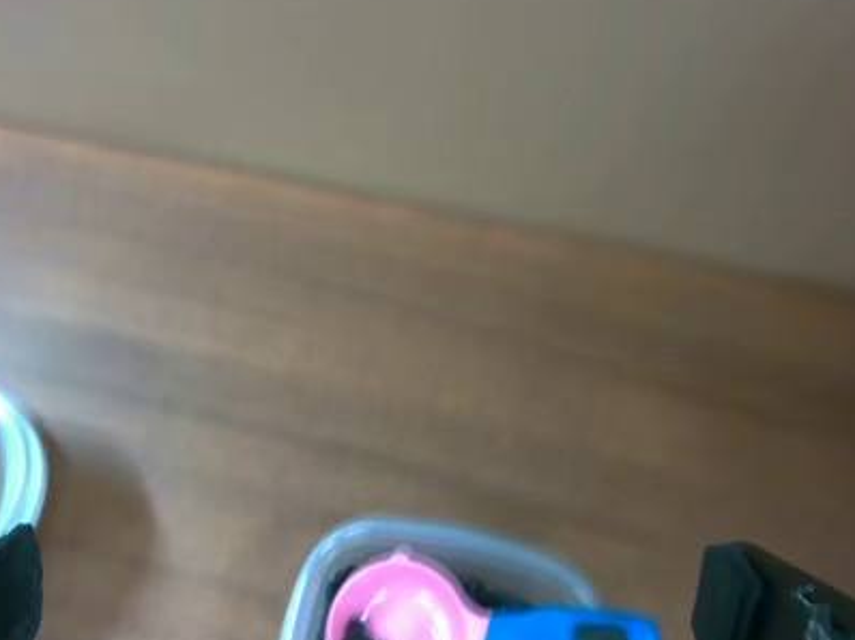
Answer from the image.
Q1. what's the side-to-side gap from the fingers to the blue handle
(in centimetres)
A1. Right by 9.6 centimetres

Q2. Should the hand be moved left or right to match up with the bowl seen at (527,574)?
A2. Right

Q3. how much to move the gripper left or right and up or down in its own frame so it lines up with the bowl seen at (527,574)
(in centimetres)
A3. Right by 7.7 centimetres and down by 20.5 centimetres

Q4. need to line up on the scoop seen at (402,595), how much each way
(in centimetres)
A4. Right by 1.1 centimetres and down by 22.2 centimetres

